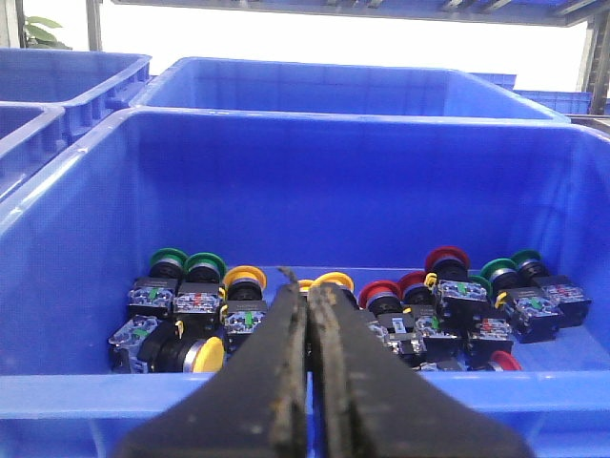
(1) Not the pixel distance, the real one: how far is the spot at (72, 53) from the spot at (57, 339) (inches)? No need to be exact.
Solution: ~21 inches
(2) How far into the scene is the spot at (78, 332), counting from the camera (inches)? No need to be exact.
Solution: ~11 inches
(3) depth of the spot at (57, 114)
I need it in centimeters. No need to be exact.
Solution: ~38 centimeters
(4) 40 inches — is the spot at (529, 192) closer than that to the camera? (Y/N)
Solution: Y
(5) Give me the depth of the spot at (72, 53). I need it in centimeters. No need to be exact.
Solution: ~66 centimeters
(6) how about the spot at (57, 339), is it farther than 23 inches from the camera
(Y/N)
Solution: N
